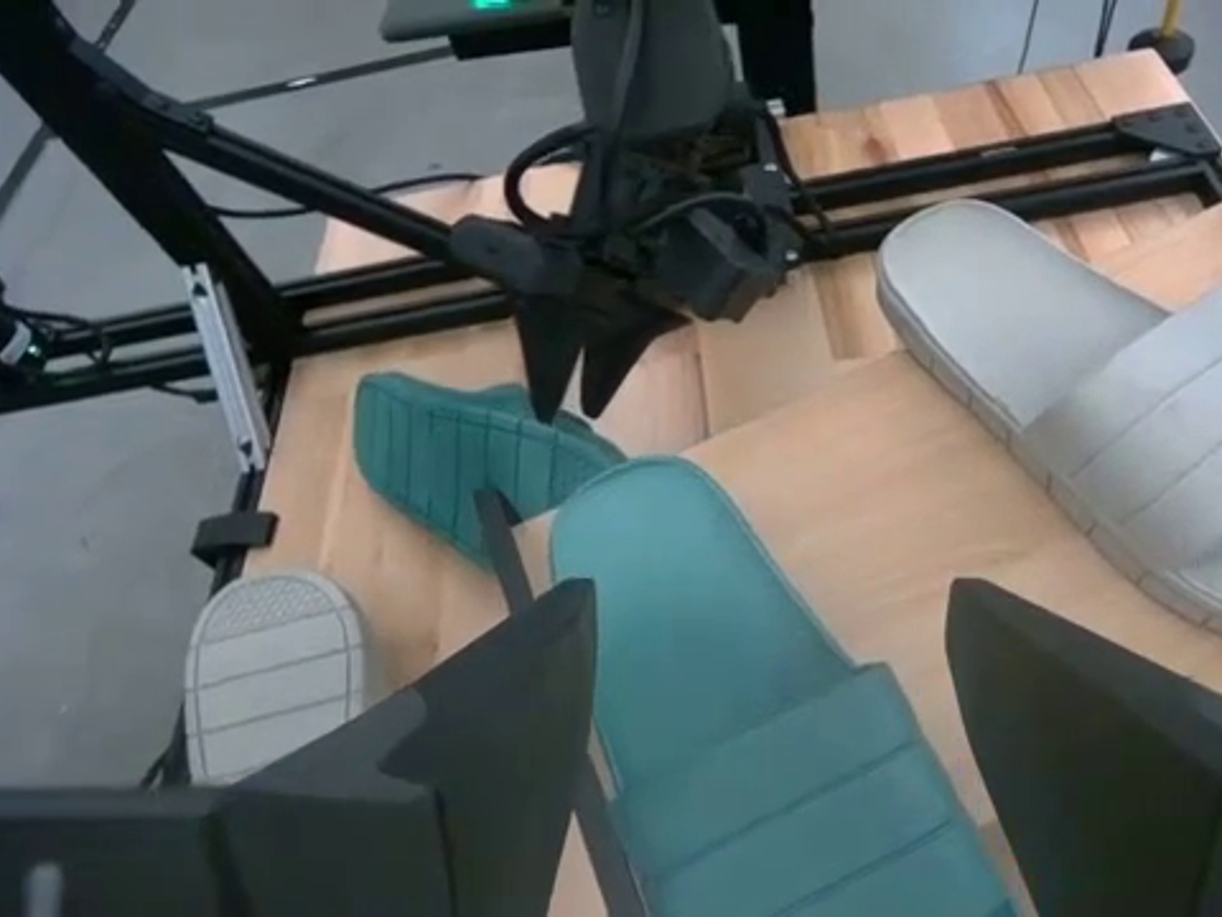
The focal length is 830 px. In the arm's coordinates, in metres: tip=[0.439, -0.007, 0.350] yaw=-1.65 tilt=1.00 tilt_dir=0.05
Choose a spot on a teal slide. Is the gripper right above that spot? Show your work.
Teal slide: at (790, 813)
Where the gripper would land: (852, 845)
Error right in the image ≈ -0.017 m
Error up in the image ≈ 0.008 m
Image right, in the arm's axes = (cos(yaw), sin(yaw)) = (cos(-1.65), sin(-1.65)) = (-0.079, -0.997)
Image up, in the arm's axes = (-sin(yaw), cos(yaw)) = (0.997, -0.079)
Move = error right × image right + error up × image up = -0.017 × (-0.079, -0.997) + 0.008 × (0.997, -0.079) = (0.009, 0.016) m
New position = tip + move = (0.439, -0.007) + (0.009, 0.016) = (0.448, 0.009) m
Length of the move = √(0.009² + 0.016²) = 0.018 m
Lined up (within 0.02 m)? 0.018 < 0.02, so yes
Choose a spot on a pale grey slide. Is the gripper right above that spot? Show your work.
Pale grey slide: at (1185, 424)
Where the gripper would land: (852, 845)
Error right in the image ≈ 0.130 m
Error up in the image ≈ 0.132 m
Image right, in the arm's axes = (cos(yaw), sin(yaw)) = (cos(-1.65), sin(-1.65)) = (-0.079, -0.997)
Image up, in the arm's axes = (-sin(yaw), cos(yaw)) = (0.997, -0.079)
Move = error right × image right + error up × image up = 0.130 × (-0.079, -0.997) + 0.132 × (0.997, -0.079) = (0.121, -0.140) m
New position = tip + move = (0.439, -0.007) + (0.121, -0.140) = (0.560, -0.147) m
Length of the move = √(0.121² + (-0.140)²) = 0.185 m
Lined up (within 0.02 m)? 0.185 ≥ 0.02, so no
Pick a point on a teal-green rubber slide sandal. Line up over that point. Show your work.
Teal-green rubber slide sandal: at (449, 441)
Where the gripper would land: (852, 845)
Error right in the image ≈ -0.230 m
Error up in the image ≈ 0.263 m
Image right, in the arm's axes = (cos(yaw), sin(yaw)) = (cos(-1.65), sin(-1.65)) = (-0.079, -0.997)
Image up, in the arm's axes = (-sin(yaw), cos(yaw)) = (0.997, -0.079)
Move = error right × image right + error up × image up = -0.230 × (-0.079, -0.997) + 0.263 × (0.997, -0.079) = (0.280, 0.209) m
New position = tip + move = (0.439, -0.007) + (0.280, 0.209) = (0.719, 0.202) m
Length of the move = √(0.280² + 0.209²) = 0.349 m
Lined up already (within 0.02 m)? 0.349 ≥ 0.02, so no
